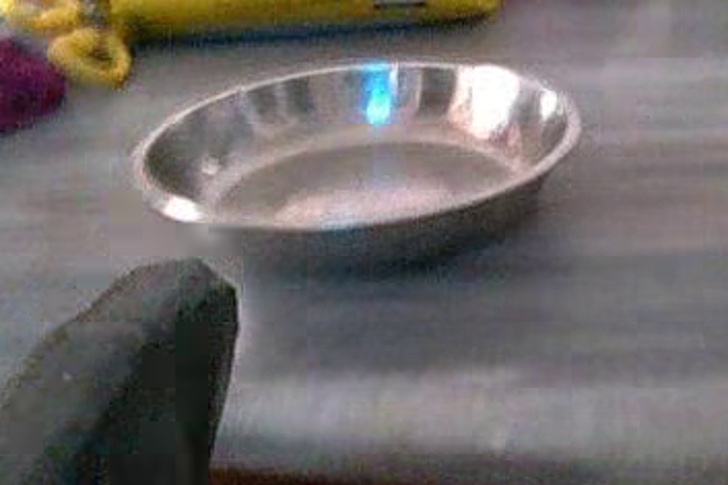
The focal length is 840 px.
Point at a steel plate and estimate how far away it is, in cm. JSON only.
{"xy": [357, 155], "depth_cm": 34.5}
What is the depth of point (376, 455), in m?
0.207
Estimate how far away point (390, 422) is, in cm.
20.9
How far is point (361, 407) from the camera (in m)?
0.214
